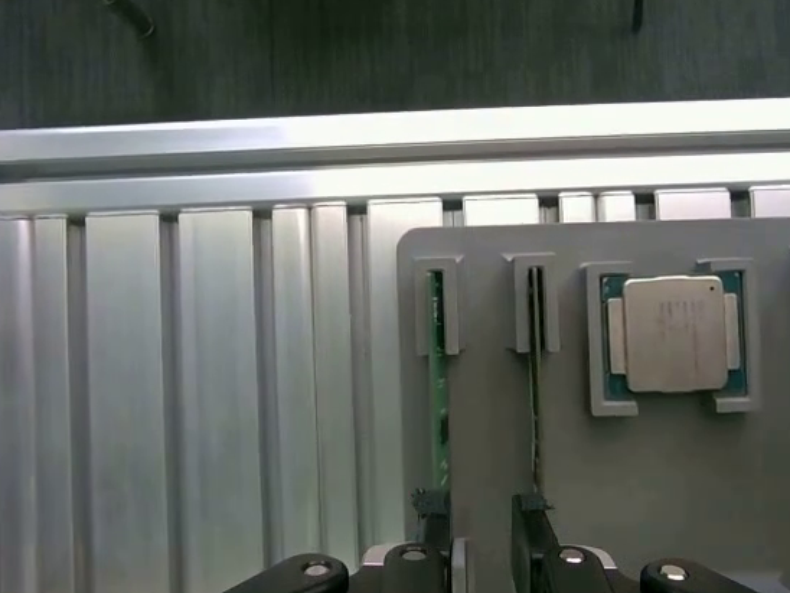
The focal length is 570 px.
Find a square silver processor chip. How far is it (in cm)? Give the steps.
Pixel: (673, 313)
Endpoints: (673, 276), (678, 391)
Size in pixels = √((678 − 673)² + (391 − 276)²) = 115 px
Real size ≈ 4.3 cm
Distance = focal length × real size ÷ size in pixels = 570 × 4.3 ÷ 115 = 21.3 cm
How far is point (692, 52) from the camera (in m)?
1.093
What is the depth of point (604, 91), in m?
1.087
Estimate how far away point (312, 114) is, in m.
1.084
